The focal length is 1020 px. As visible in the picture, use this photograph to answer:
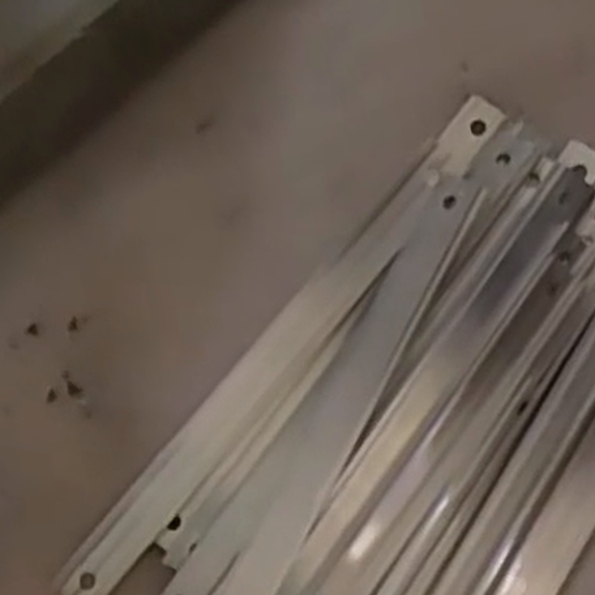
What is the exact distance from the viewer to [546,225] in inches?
14.60

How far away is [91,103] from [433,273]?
0.146m

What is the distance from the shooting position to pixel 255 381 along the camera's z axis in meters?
0.383

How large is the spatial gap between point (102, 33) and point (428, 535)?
22.1 cm

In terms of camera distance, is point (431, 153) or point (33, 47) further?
point (33, 47)

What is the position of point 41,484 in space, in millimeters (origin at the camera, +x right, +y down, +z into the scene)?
(-97, 71, 385)

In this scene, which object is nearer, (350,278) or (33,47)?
(350,278)

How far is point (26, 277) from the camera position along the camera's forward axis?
0.397 m

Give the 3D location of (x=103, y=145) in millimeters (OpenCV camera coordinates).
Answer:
(-75, -59, 400)

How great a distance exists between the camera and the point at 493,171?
0.379 meters

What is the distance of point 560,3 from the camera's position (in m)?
0.404

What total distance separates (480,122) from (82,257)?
16.1cm

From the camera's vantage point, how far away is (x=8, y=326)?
394 mm

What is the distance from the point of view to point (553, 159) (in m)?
0.380

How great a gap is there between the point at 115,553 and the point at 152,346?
0.080 metres

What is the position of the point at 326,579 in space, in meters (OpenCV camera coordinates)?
(0.011, 0.101, 0.362)

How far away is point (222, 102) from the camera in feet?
1.327

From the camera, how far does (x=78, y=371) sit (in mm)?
393

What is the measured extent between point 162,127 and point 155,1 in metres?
0.047

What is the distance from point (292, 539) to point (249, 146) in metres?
0.153
